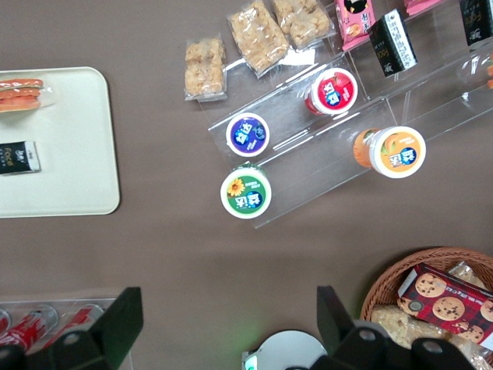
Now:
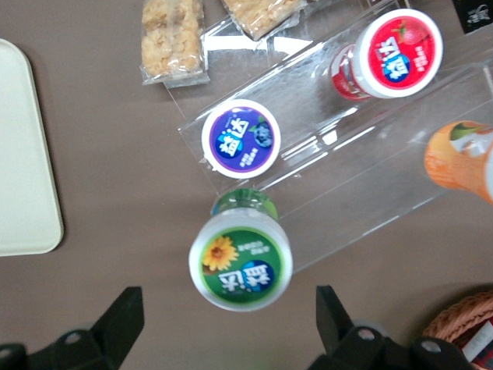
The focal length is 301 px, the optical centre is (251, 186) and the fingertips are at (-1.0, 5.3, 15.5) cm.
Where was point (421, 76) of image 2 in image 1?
[347, 103]
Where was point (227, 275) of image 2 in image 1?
[239, 198]
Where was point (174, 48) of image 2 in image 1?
[206, 77]
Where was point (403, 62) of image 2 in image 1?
[337, 95]
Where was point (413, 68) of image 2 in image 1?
[342, 99]
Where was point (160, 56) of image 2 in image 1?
[196, 82]
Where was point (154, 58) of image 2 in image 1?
[193, 83]
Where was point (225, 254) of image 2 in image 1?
[238, 187]
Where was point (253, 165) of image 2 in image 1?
[254, 149]
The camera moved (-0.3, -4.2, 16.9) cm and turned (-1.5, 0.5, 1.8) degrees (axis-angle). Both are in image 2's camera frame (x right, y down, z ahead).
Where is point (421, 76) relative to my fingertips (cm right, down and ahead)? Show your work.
Same point in image 1: (347, 103)
Lens distortion: small
With the camera's turn undone = (347, 103) rotated by (1.5, -0.5, -1.8) degrees = (342, 92)
Parallax in x = 342 − 421 = -79 px
Pixels from centre = 342 − 251 = 91 px
Depth = (focal length × move right − pixels from centre × move ahead) / parallax = (301 × (-0.3) − 91 × 16.9) / (-79) = (-90.3 − 1537.9) / (-79) = -1628.2 / (-79) = 20.6 cm
Right of the camera ≈ 11.8 cm
Down from the camera ≈ -7.6 cm
From the fingertips = (right, down, depth) − fingertips = (11.8, -7.6, 20.6) − (-1.0, 5.3, 15.5) = (12.8, -12.9, 5.1) cm
Would closing now pinch that exact spot? no
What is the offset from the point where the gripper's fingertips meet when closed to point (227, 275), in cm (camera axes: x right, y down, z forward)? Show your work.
Same point in image 1: (239, 198)
Lens distortion: small
With the camera's turn undone = (239, 198) rotated by (1.5, -0.5, -1.8) degrees = (237, 191)
Parallax in y = 191 − 275 = -84 px
Pixels from centre = 191 − 186 = 5 px
Depth = (focal length × move down − pixels from centre × move ahead) / parallax = (301 × (-4.2) − 5 × 16.9) / (-84) = (-1264.2 − 84.5) / (-84) = -1348.7 / (-84) = 16.1 cm
Right of the camera = (x − centre x) × depth / focal length = (227 − 251) × 16.1 / 301 = -1.3 cm
Down from the camera = (y − centre y) × depth / focal length = (275 − 186) × 16.1 / 301 = 4.8 cm
From the fingertips = (right, down, depth) − fingertips = (-1.3, 4.8, 16.1) − (-1.0, 5.3, 15.5) = (-0.3, -0.5, 0.6) cm
Would closing now pinch that exact spot? maybe
